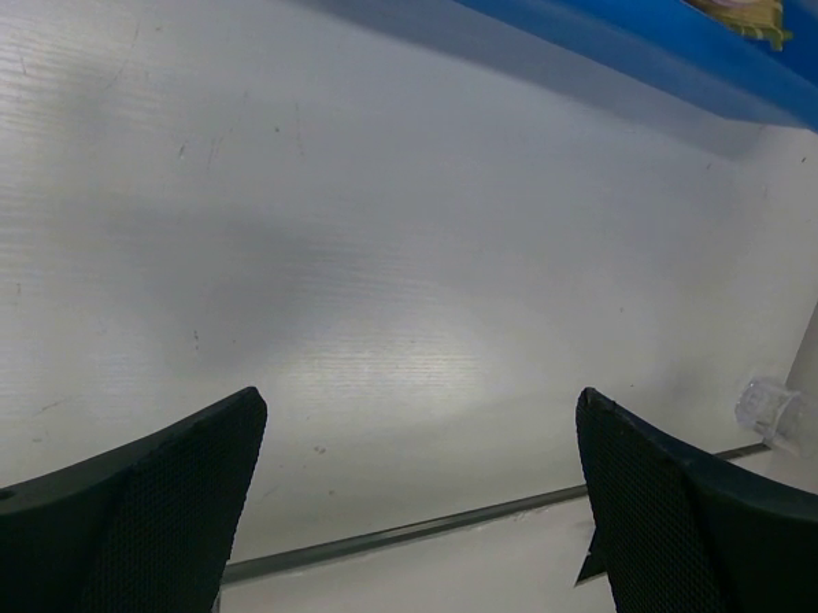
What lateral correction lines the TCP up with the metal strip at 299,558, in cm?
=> Maybe 9.8 cm left.
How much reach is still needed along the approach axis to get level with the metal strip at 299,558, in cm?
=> Around 4.1 cm to go.
